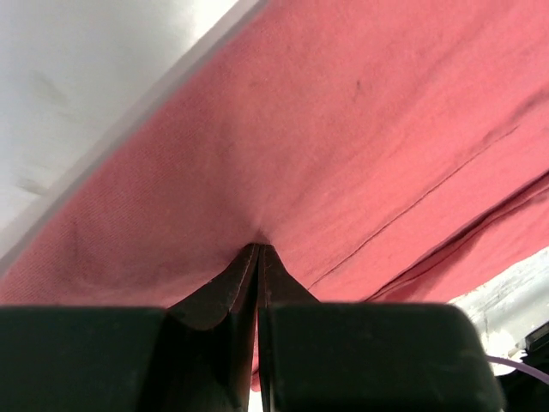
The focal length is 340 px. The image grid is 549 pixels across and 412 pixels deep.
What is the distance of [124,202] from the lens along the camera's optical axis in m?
0.112

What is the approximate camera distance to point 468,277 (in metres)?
0.254

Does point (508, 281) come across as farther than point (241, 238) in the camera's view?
Yes

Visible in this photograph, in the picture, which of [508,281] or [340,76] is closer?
[340,76]

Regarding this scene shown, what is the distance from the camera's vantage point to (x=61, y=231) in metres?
0.108

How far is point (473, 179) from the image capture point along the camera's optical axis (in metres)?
0.193

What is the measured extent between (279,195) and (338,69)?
5.2 centimetres

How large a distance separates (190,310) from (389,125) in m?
0.107

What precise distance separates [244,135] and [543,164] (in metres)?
0.205

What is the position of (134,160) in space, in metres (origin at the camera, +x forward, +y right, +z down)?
(0.103, -0.042, -0.016)

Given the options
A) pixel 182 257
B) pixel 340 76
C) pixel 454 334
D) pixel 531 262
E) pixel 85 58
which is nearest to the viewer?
pixel 454 334

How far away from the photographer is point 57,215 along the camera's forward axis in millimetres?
103

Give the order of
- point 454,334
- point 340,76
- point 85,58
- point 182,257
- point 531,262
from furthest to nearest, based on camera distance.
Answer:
point 531,262, point 182,257, point 340,76, point 85,58, point 454,334

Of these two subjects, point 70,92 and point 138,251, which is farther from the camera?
point 138,251

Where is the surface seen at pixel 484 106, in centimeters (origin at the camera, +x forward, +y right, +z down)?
(15.1, 9.7, -4.8)

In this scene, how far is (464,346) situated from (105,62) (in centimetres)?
9.1

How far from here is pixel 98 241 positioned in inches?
4.63

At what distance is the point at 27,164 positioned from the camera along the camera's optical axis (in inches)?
3.51

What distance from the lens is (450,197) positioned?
19.6cm

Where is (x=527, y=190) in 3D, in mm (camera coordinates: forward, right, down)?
(227, 175, -15)

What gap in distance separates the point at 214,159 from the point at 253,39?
0.133ft

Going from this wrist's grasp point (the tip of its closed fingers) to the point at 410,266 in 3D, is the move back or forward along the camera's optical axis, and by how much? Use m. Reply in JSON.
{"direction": "forward", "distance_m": 0.084}

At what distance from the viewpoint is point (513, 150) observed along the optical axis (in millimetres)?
187

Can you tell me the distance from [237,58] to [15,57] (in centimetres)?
5.3

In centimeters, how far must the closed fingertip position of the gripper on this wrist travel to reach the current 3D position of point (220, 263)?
1.8

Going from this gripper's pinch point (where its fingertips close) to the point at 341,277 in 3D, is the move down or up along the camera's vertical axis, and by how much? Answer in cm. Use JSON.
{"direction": "down", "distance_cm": 2.3}

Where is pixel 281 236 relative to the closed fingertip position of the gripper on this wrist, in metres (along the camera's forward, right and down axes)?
(0.003, 0.010, -0.006)
